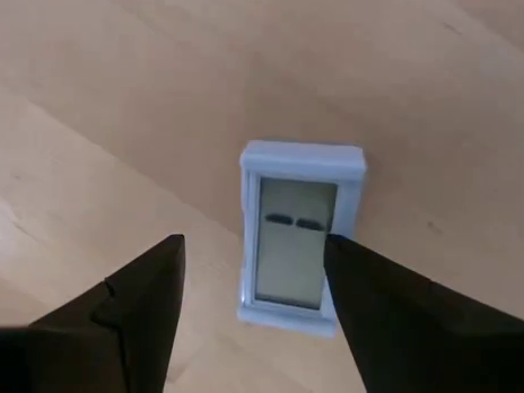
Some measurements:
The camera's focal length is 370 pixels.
<question>Where's the small display at (296,201) relative to the claw, left or right?</question>
<answer>right</answer>
<question>Which vertical way does the arm shift, in its camera's picture, to aim straight at the small display at (296,201)?</question>
<answer>up</answer>
<question>Tell me how much farther the gripper must advance to line up with the small display at (296,201).</question>
<answer>0.7cm</answer>
